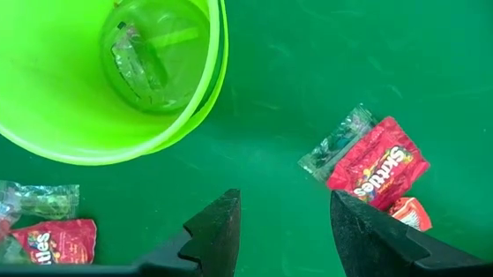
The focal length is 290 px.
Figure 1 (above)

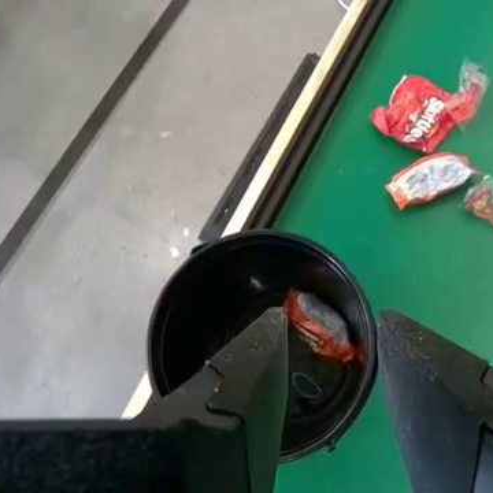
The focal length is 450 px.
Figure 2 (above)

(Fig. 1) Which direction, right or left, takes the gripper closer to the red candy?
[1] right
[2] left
[1] right

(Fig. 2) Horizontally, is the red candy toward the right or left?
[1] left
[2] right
[2] right

